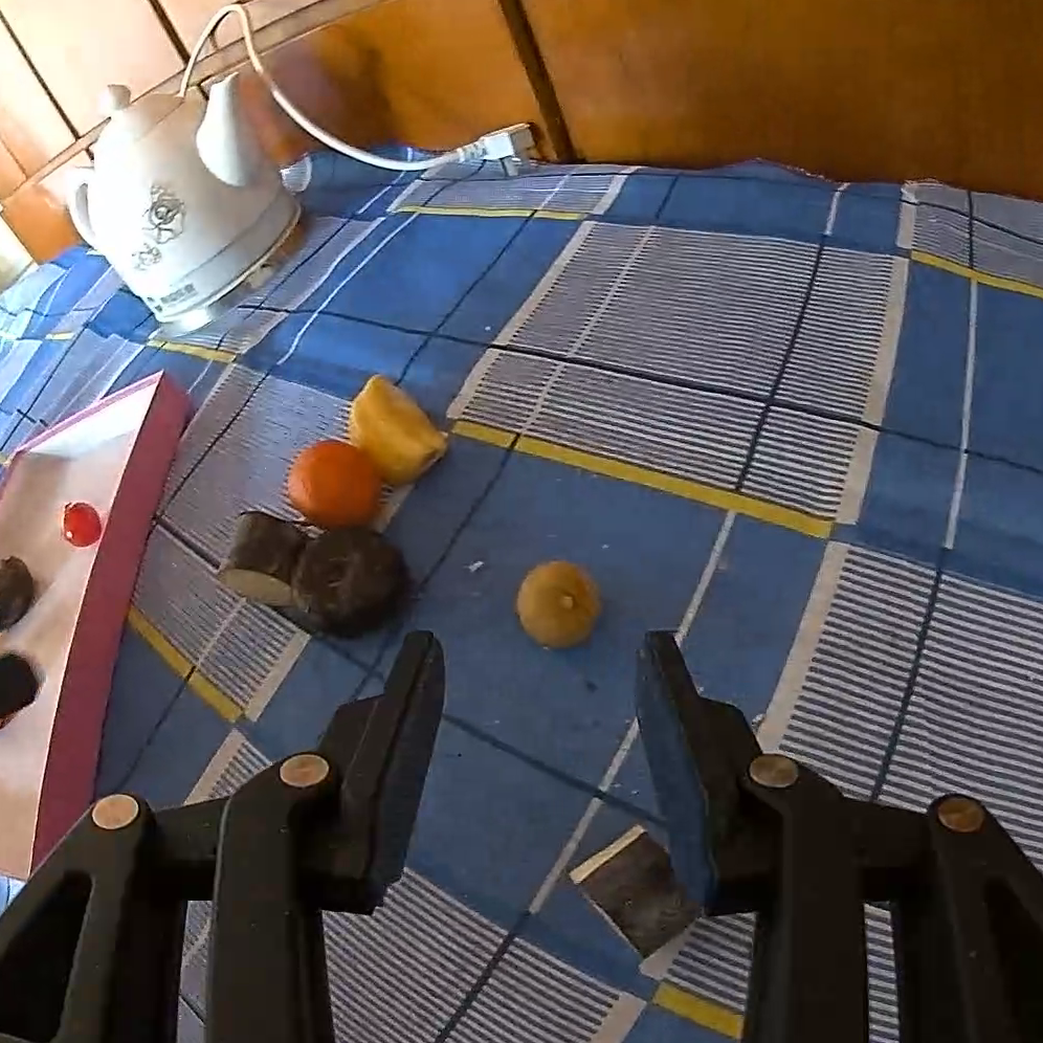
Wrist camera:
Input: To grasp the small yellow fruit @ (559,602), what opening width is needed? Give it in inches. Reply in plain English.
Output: Looks like 1.0 in.
